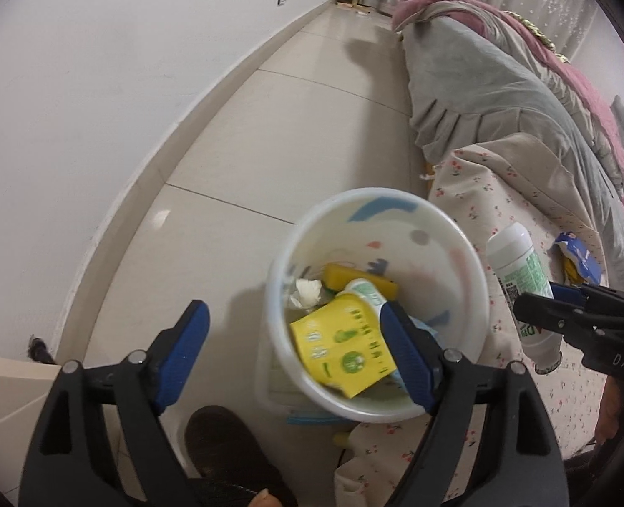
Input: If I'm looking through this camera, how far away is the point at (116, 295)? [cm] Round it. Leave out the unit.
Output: 39
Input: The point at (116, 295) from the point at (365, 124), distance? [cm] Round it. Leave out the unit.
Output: 80
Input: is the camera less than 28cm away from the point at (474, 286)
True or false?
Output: True.
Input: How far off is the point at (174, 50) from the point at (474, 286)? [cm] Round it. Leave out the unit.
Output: 60
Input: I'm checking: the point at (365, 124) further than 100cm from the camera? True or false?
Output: False.
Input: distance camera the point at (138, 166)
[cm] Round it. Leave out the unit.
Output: 40
